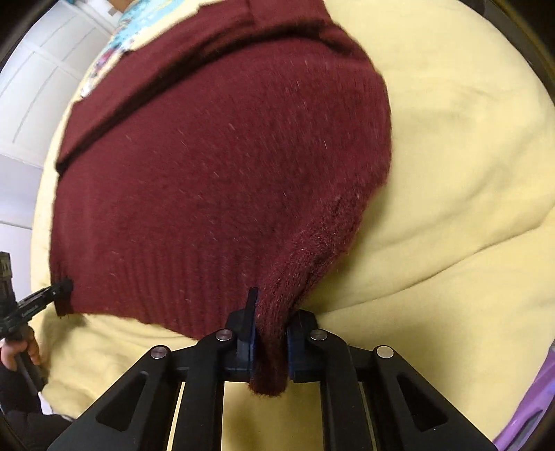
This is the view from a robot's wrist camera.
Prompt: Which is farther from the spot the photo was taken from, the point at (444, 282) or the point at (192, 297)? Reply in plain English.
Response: Between the point at (192, 297) and the point at (444, 282), the one that lies farther from the camera is the point at (192, 297).

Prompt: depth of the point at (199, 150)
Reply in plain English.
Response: The point at (199, 150) is at a depth of 14.0 centimetres.

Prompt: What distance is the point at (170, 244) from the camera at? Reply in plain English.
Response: Looking through the camera, the point at (170, 244) is about 14.1 centimetres away.

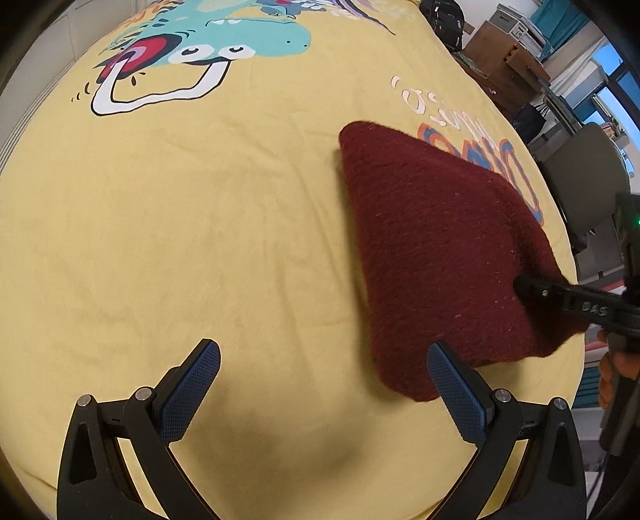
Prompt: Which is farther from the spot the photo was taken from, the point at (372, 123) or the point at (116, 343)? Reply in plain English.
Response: Between the point at (116, 343) and the point at (372, 123), the one that lies farther from the camera is the point at (372, 123).

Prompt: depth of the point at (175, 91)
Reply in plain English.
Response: The point at (175, 91) is at a depth of 22.3 centimetres.

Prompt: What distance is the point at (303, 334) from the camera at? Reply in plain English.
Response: Looking through the camera, the point at (303, 334) is about 18.5 centimetres away.

